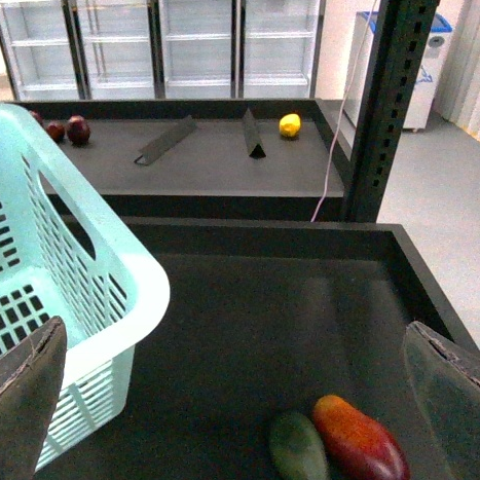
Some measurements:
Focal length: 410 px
<question>How far does the camera sit from the red-orange fruit at (360, 439), in cm?</question>
<answer>43.5 centimeters.</answer>
<question>What's the forward offset of the green fruit at (298, 447) from the fingertips along the tool axis, in cm?</question>
<answer>19.0 centimeters.</answer>
<question>Find the left/right offset of the green fruit at (298, 447) relative to the tips of the gripper. (in cm)</question>
<answer>Right 9.6 centimeters.</answer>
<question>Whether the red-orange fruit at (360, 439) is to the gripper's right. Reply YES or NO.</question>
<answer>YES.</answer>
